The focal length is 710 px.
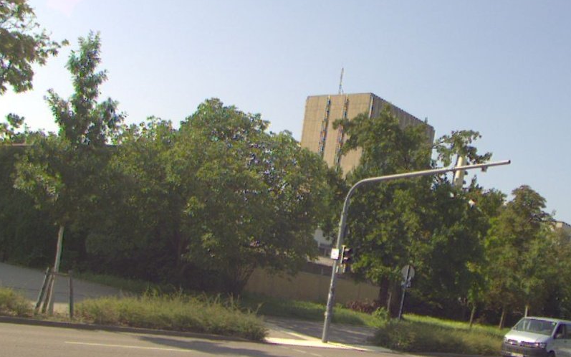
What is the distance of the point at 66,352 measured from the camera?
12.0 metres

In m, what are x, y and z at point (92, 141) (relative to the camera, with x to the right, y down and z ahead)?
(-4.70, -0.82, 17.61)

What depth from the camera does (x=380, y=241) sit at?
37.1 m

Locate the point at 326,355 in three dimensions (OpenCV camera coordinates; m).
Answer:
(1.14, 4.66, 19.04)

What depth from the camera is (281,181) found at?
29543 millimetres

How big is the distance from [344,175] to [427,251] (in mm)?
6746

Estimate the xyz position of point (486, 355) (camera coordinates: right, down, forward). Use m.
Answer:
(8.10, 6.80, 27.55)

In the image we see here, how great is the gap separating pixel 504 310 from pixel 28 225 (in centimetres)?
3678

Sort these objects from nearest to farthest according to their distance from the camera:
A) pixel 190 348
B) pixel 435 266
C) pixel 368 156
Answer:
pixel 190 348 < pixel 435 266 < pixel 368 156

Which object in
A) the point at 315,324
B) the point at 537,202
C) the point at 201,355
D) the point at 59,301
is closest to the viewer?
the point at 201,355

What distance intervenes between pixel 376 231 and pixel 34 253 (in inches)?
676

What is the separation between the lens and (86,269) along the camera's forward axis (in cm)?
3554

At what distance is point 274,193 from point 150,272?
40.0ft

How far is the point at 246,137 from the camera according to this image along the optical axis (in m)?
30.3

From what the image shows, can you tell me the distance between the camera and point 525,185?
55.2 meters

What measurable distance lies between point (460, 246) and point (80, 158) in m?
24.3

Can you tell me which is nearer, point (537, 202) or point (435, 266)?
point (435, 266)

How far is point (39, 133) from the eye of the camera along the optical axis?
1669cm

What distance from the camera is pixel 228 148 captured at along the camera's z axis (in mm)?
27756

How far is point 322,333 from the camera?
25314 mm

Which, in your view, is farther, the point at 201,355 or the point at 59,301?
the point at 59,301

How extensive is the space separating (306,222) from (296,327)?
376 cm

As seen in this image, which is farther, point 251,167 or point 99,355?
point 251,167
